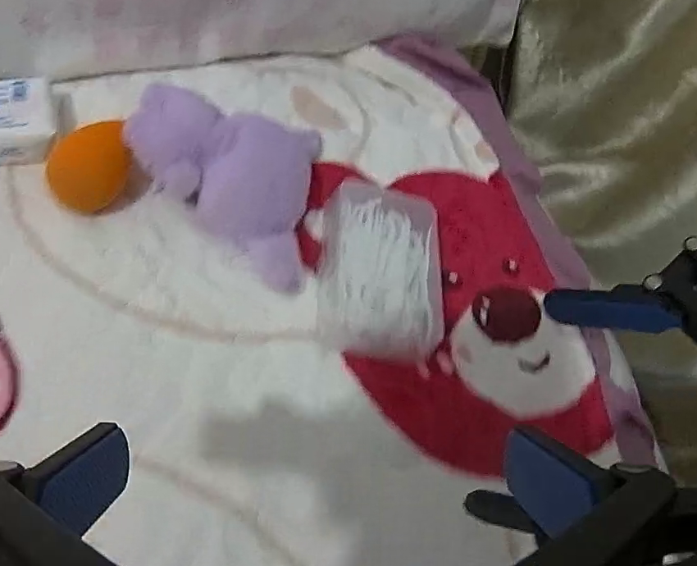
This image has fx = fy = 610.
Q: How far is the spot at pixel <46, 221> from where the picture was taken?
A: ~10.7 in
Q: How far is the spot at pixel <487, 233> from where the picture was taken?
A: ~15.1 in
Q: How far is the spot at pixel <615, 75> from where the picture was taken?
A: ~26.7 in
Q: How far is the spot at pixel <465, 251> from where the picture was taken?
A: ~14.4 in
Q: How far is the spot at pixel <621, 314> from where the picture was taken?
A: ~9.1 in
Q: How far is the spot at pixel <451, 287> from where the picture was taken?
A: ~13.7 in
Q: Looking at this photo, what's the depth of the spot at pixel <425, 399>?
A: ~12.3 in
